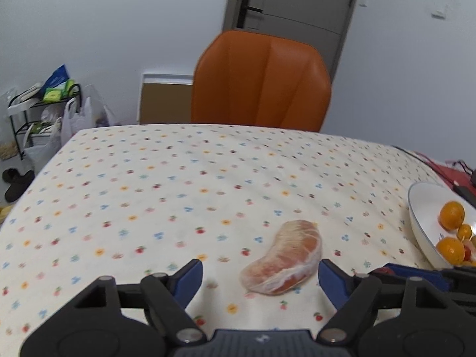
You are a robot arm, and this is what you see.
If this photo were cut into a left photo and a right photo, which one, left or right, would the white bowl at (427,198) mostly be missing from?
left

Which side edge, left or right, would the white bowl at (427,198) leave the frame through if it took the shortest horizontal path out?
right

